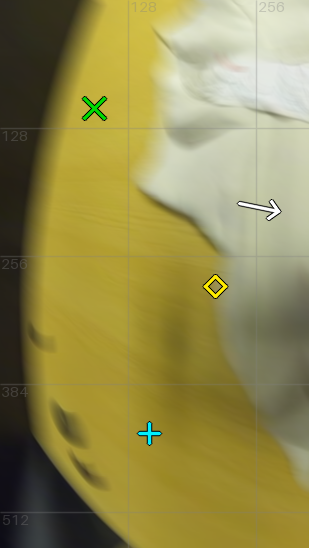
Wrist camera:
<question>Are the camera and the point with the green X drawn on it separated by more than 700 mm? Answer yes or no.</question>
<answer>No</answer>
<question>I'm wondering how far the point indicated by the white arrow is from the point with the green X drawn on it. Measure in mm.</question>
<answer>286 mm</answer>
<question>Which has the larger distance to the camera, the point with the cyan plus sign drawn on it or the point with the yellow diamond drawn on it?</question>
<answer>The point with the cyan plus sign drawn on it</answer>
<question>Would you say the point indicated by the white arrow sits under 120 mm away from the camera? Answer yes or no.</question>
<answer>No</answer>
